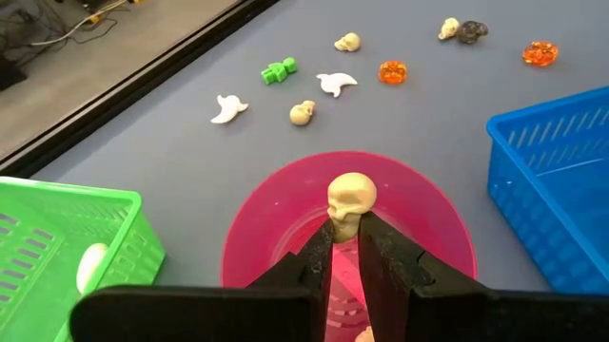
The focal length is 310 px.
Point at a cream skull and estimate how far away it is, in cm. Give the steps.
Pixel: (352, 189)
Endpoints: (352, 173), (352, 237)
Span in the image = 237 - 173 = 64 px
Physical span ~ 2.1 cm
Depth = focal length * physical span / span in the image = 310 * 2.1 / 64 = 10.2 cm
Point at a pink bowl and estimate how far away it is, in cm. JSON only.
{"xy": [282, 214], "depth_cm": 18.9}
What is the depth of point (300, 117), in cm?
25.0
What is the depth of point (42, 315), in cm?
19.4
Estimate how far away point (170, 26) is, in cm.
207.0
